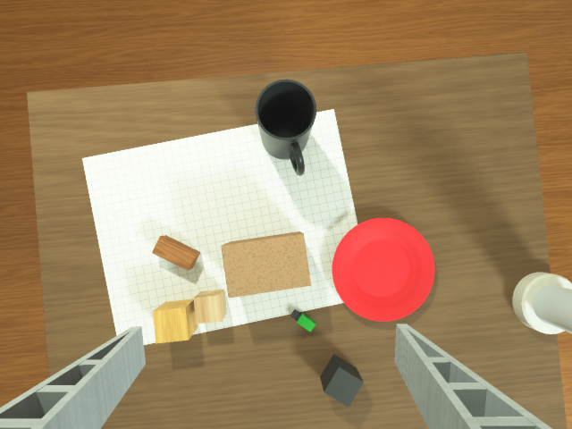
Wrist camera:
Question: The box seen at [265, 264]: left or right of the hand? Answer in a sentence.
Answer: I'd say left.

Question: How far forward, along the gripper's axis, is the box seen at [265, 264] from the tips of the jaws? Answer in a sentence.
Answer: I'd say 10.1 inches.

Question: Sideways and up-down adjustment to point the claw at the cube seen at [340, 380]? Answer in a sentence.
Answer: The offset is 3.2 inches right and 8.9 inches down.

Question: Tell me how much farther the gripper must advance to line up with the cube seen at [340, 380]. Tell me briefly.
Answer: Close to 10.3 inches.

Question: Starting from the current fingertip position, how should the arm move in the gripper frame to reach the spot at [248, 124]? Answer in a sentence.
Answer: Move the gripper 2.3 inches left, 5.3 inches up and 14.4 inches forward.

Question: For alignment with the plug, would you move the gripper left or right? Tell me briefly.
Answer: Right, judging by the image.

